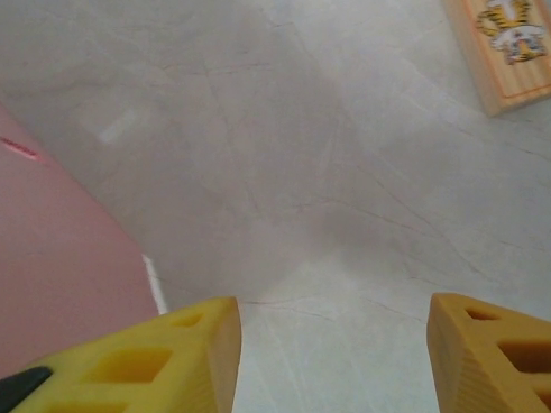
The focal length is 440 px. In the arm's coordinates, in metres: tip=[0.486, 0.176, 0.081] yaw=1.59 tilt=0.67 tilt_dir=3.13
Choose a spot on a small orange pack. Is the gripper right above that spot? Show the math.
Small orange pack: at (507, 27)
Going straight down, the gripper lands at: (328, 292)
Offset right in the image ≈ 0.064 m
Offset up in the image ≈ 0.092 m
Image right, in the arm's axes = (cos(yaw), sin(yaw)) = (cos(1.59), sin(1.59)) = (-0.019, 1.000)
Image up, in the arm's axes = (-sin(yaw), cos(yaw)) = (-1.000, -0.019)
Move = offset right × image right + offset up × image up = 0.064 × (-0.019, 1.000) + 0.092 × (-1.000, -0.019) = (-0.093, 0.062) m
Target = tip + move = (0.486, 0.176) + (-0.093, 0.062) = (0.393, 0.238) m
Distance to move = √((-0.093)² + 0.062²) = 0.112 m
Lined up (within 0.02 m)? 0.112 ≥ 0.02, so no
